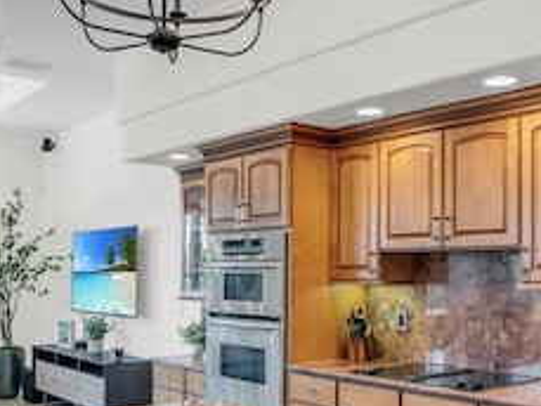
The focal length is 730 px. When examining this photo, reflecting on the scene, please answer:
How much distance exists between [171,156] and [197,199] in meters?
0.77

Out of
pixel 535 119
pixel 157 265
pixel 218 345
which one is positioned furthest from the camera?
pixel 157 265

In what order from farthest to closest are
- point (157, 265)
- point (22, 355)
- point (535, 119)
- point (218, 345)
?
1. point (22, 355)
2. point (157, 265)
3. point (218, 345)
4. point (535, 119)

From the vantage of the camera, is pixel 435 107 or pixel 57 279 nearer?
pixel 435 107

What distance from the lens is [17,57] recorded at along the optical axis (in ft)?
19.3

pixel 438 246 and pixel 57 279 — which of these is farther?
pixel 57 279

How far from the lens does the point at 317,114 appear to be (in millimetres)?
4046

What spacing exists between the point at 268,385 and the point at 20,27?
2990 millimetres

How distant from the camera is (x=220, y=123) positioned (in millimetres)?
4629

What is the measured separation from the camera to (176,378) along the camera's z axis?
5.68 m

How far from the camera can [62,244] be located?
28.6ft

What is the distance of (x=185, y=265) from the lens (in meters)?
6.41

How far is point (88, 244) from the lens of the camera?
780cm

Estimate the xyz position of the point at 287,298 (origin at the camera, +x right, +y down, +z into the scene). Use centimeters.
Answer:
(10, 56, 419)

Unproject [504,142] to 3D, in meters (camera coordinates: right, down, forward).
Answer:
(1.13, -0.28, 3.55)

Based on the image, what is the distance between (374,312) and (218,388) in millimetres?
1118

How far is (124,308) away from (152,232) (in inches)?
33.5

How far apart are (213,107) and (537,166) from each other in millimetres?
2098

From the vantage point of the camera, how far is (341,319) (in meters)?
4.44

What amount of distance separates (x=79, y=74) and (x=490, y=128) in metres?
3.90

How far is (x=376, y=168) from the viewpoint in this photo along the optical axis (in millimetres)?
4176

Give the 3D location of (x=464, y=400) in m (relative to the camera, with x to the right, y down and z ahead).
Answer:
(0.87, 0.89, 3.20)

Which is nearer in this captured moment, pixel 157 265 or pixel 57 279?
pixel 157 265
